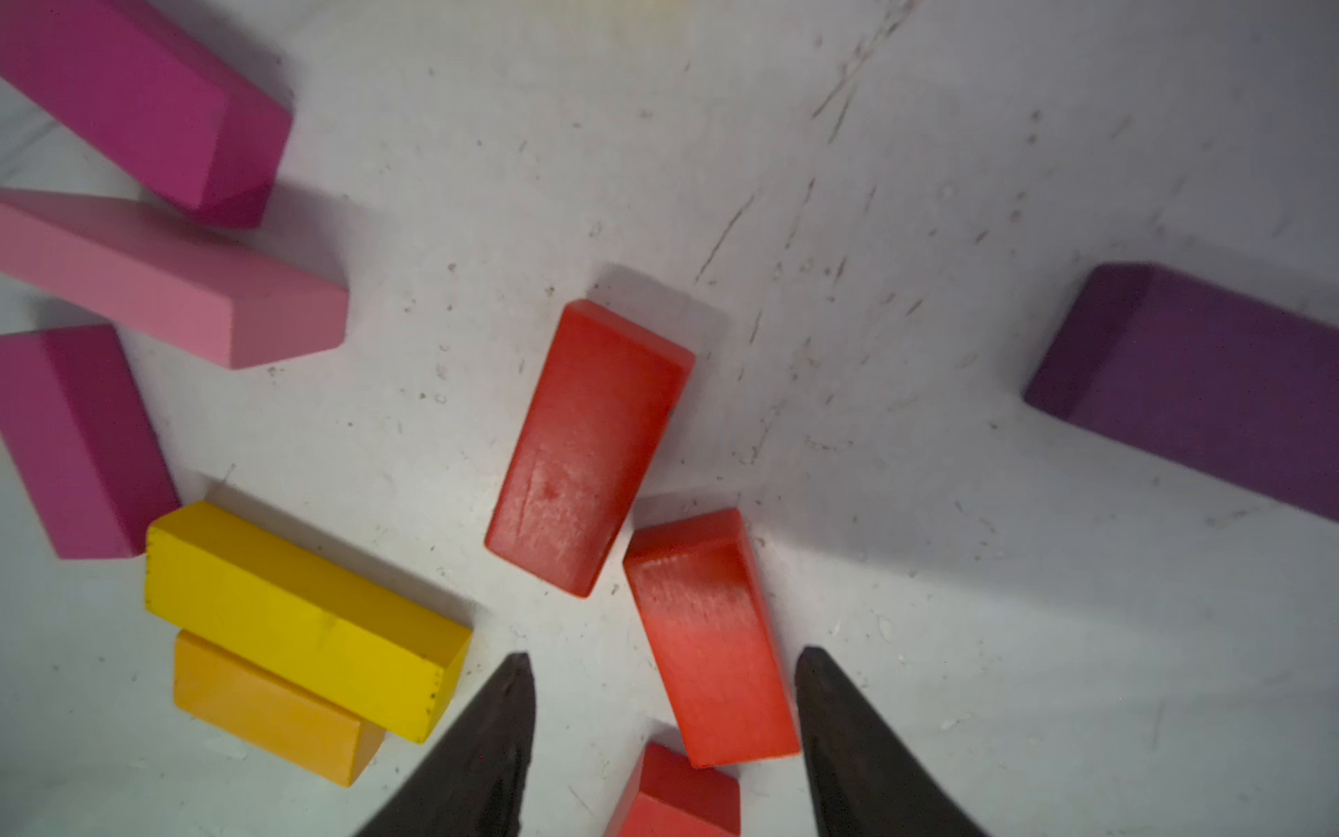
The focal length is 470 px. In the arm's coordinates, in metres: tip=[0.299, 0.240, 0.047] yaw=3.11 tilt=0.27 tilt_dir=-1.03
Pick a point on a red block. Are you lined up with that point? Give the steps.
Red block: pixel (705, 639)
Where the gripper would land: (675, 619)
Gap right in the picture ≈ 0.007 m
Gap up in the picture ≈ -0.005 m
Picture right, in the arm's axes = (cos(yaw), sin(yaw)) = (cos(3.11), sin(3.11)) = (-1.000, 0.032)
Picture up, in the arm's axes = (-sin(yaw), cos(yaw)) = (-0.032, -1.000)
Move = gap right × picture right + gap up × picture up = 0.007 × (-1.000, 0.032) + (-0.005) × (-0.032, -1.000) = (-0.007, 0.005) m
Target = tip + move = (0.299, 0.240) + (-0.007, 0.005) = (0.292, 0.245) m
Length of the move = √((-0.007)² + 0.005²) = 0.009 m
Lined up (within 0.02 m)? 0.009 < 0.02, so yes
